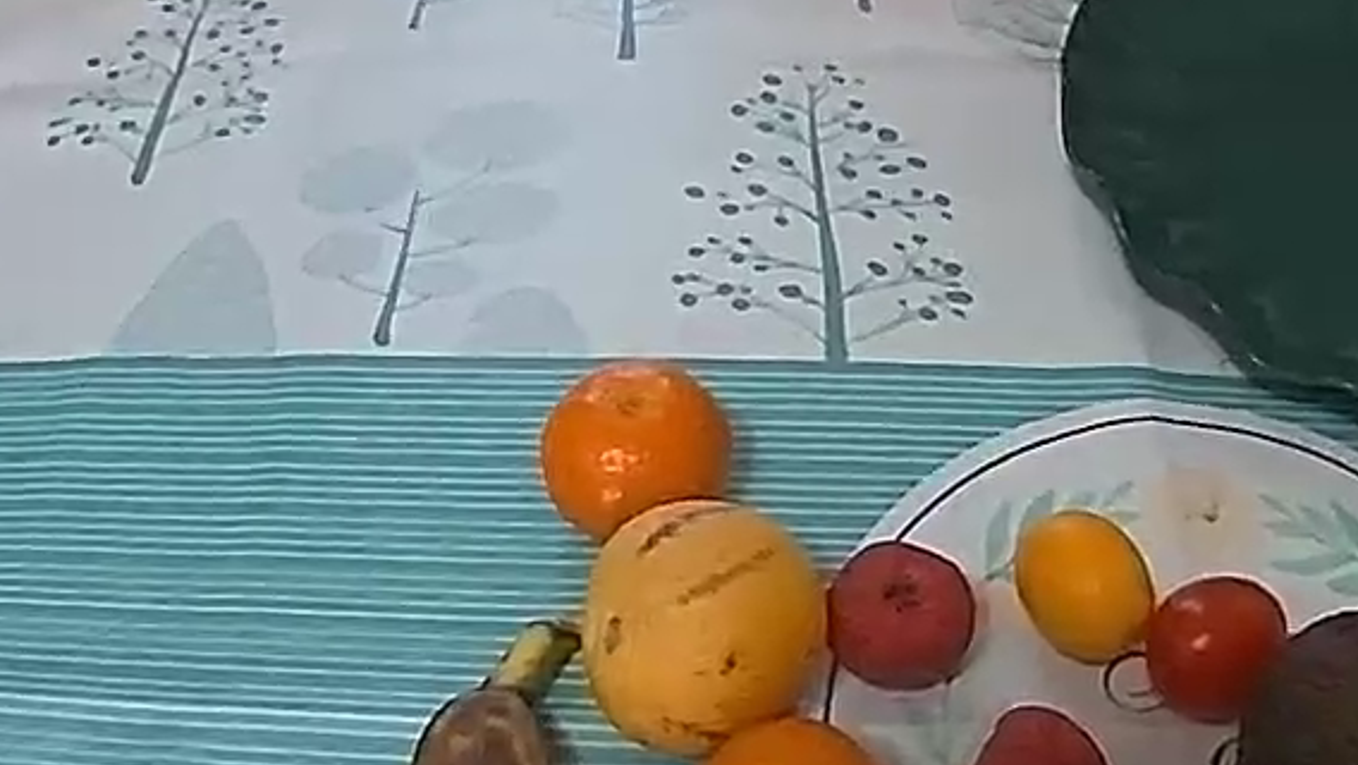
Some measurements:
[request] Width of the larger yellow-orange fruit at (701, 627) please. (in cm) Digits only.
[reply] 5.3
